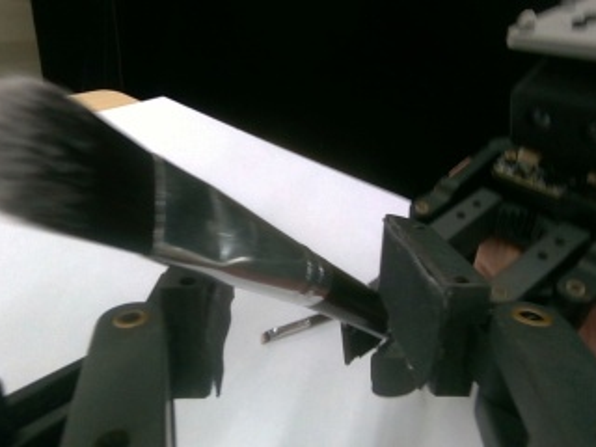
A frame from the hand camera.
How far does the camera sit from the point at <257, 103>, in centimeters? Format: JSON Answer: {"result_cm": 108.4}
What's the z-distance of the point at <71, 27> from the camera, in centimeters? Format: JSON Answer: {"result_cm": 114.2}
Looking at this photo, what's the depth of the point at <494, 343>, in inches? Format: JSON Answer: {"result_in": 2.8}
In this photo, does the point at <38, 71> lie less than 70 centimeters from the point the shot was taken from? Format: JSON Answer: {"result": false}
